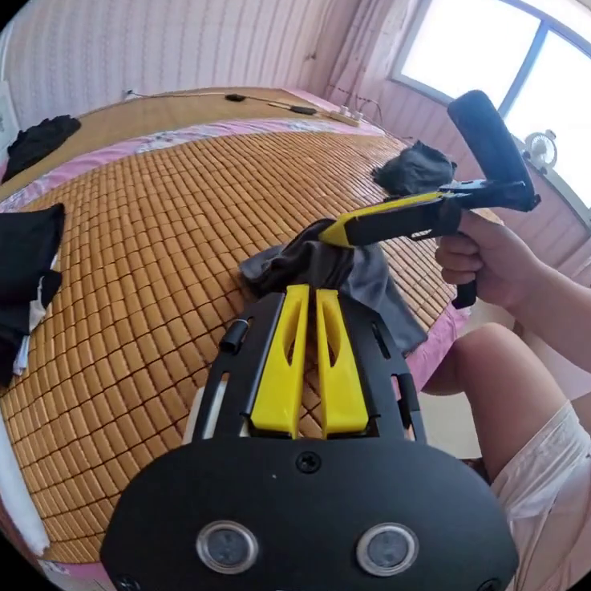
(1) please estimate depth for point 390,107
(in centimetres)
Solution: It's roughly 160.1 cm from the lens.
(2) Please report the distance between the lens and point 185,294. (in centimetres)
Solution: It's 36.6 cm away.
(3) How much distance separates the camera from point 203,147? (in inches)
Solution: I'd estimate 26.5 in.
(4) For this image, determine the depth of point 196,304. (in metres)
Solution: Depth: 0.361 m.
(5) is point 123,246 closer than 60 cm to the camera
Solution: yes
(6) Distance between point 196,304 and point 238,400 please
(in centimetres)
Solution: Best guess: 32.9 cm.
